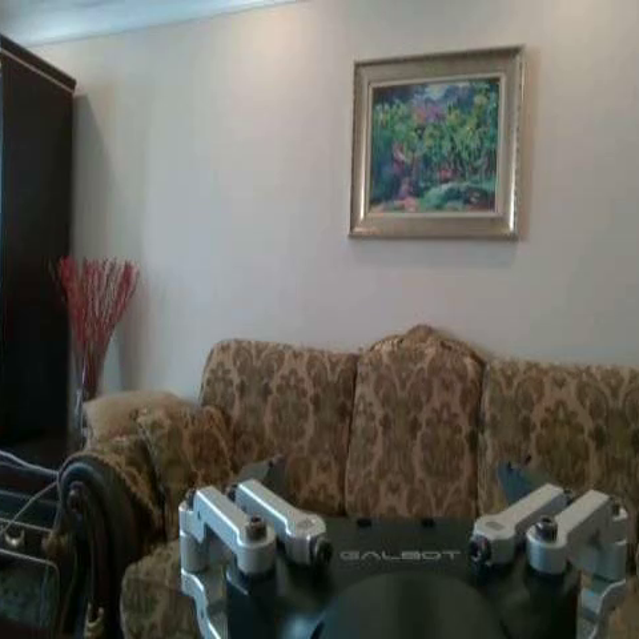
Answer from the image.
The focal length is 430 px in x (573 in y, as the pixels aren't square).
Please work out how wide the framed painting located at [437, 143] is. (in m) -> 0.80 metres
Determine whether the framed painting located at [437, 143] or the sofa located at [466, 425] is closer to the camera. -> The sofa
